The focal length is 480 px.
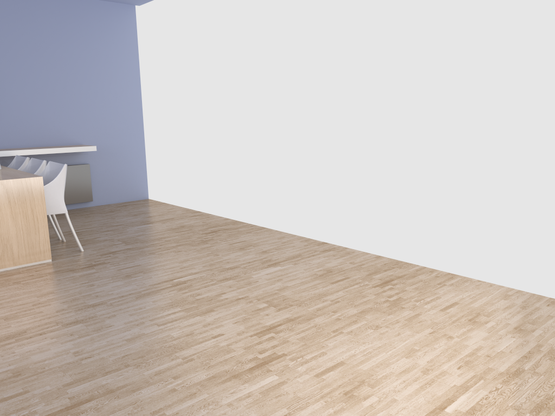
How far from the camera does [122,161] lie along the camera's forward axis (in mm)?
6765

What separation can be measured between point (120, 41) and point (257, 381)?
5.70 metres

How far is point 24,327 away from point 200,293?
1057 millimetres

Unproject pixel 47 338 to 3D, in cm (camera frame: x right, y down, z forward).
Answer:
(-125, 71, 261)

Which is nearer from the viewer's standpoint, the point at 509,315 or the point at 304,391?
the point at 304,391

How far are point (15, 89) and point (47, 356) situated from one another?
446cm

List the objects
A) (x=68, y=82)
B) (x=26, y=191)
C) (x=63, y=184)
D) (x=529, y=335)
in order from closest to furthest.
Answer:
1. (x=529, y=335)
2. (x=26, y=191)
3. (x=63, y=184)
4. (x=68, y=82)

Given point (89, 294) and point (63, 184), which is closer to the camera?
point (89, 294)

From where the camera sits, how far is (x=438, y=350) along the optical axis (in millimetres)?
2403

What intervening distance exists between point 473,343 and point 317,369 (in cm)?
85

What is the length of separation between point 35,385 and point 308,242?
8.98 ft

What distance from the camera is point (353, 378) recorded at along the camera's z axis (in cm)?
216

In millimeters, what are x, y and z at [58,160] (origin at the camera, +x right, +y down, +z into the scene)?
(-2824, -611, 6191)

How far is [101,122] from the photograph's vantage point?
6492 millimetres

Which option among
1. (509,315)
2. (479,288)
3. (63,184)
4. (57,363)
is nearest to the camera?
(57,363)

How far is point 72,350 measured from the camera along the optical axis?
247cm

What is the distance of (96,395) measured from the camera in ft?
6.77

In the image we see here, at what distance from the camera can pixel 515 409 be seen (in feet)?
6.28

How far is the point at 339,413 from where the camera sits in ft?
6.27

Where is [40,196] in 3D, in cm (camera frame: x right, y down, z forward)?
(-193, -9, 392)

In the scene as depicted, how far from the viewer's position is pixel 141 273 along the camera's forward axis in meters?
3.67

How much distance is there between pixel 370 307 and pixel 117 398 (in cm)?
156

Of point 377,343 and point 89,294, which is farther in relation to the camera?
point 89,294
